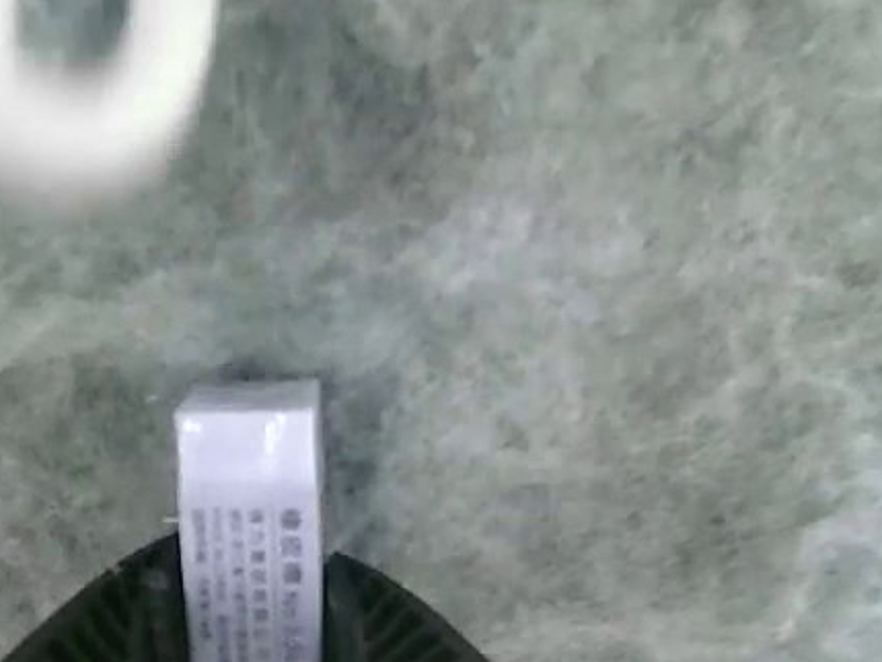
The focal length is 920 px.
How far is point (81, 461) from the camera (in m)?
0.123
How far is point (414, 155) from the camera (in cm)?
11.5
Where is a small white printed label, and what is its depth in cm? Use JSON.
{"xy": [247, 473], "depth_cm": 10.7}
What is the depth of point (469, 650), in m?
0.105
